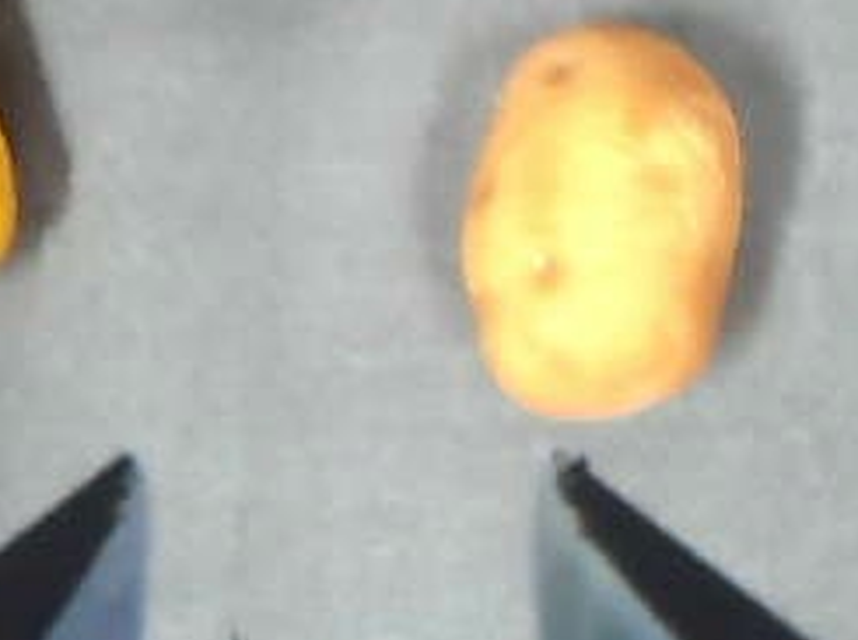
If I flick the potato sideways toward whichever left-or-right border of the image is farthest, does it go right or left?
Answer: left
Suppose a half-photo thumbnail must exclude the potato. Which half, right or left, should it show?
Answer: left
